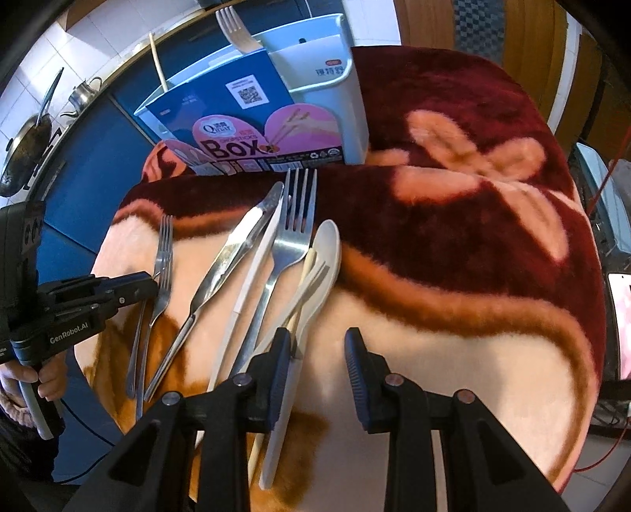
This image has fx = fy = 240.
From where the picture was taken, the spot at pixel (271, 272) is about 153 mm away.
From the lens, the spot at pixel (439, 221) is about 133 mm away.
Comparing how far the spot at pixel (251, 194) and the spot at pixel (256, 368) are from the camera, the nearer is the spot at pixel (256, 368).
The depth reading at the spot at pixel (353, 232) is 147 mm.
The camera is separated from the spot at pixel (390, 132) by 187 mm.
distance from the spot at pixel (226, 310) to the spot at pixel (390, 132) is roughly 203 mm
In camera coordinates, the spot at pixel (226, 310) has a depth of 154 mm.
